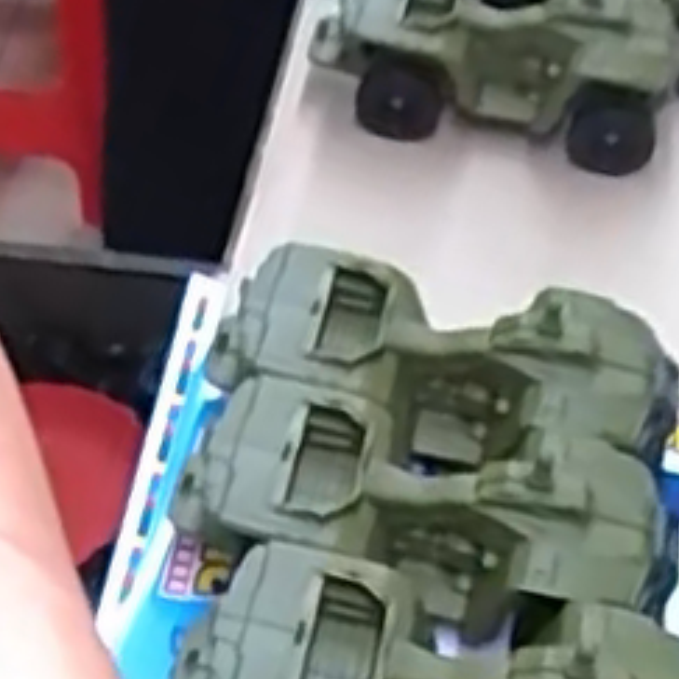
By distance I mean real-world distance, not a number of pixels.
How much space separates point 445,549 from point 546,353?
93 millimetres

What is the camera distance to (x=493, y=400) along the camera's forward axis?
0.670m

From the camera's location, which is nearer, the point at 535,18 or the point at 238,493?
the point at 238,493

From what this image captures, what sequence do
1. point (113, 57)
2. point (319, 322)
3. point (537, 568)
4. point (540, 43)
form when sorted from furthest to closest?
point (113, 57) > point (540, 43) > point (319, 322) > point (537, 568)

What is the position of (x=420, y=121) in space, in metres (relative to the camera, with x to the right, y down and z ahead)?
(0.042, -0.114, 0.835)

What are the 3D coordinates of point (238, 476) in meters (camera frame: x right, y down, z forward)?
(-0.039, 0.053, 0.605)

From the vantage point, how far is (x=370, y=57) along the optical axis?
83.0 cm

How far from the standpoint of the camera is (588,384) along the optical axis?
0.659 meters

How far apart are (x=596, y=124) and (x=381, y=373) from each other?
0.244 metres

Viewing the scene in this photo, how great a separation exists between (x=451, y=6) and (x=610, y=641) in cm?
38.9

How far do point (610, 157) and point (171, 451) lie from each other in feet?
0.980

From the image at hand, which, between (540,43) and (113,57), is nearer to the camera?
(540,43)

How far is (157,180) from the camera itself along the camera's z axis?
1.562 metres

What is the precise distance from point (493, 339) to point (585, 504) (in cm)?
8.7

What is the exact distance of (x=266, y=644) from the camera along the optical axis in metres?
0.556

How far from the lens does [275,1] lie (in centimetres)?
130.3

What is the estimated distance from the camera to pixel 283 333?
0.664 meters

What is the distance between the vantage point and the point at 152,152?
1.543 meters

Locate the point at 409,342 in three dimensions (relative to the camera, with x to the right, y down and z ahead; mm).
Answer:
(29, 1, 678)

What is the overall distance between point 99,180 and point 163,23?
0.246 meters

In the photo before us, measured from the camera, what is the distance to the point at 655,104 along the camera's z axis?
2.718ft

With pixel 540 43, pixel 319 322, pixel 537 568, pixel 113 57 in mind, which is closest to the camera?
pixel 537 568
